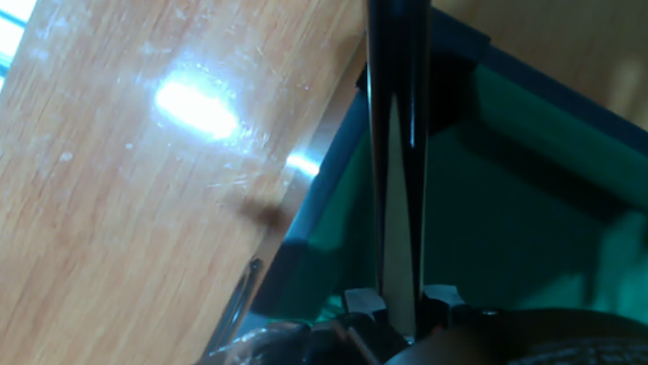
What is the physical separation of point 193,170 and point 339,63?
0.304 ft

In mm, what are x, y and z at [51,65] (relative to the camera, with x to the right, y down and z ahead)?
(-134, -57, 278)

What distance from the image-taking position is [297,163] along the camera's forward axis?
29.8cm

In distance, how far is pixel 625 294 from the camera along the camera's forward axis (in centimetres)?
26.9

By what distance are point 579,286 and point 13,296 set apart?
278mm

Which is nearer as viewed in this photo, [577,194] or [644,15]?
[577,194]

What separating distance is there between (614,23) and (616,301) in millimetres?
140

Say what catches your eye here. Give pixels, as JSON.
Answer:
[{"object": "cue", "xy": [396, 121]}]

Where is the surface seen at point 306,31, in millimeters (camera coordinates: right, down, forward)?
(-9, -76, 288)

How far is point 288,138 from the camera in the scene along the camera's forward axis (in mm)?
295

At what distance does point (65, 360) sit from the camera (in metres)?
0.303

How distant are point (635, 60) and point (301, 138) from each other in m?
0.178

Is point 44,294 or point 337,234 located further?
point 44,294

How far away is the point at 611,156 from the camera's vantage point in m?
0.236

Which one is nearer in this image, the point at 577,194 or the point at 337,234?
the point at 337,234

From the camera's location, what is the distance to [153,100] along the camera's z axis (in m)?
0.285

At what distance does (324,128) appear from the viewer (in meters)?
0.276

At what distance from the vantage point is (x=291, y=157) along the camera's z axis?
297 mm
